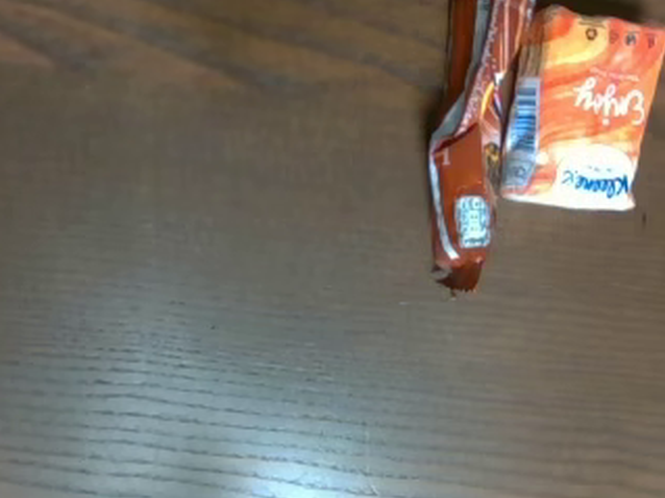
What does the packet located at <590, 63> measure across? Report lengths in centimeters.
5.2 centimetres
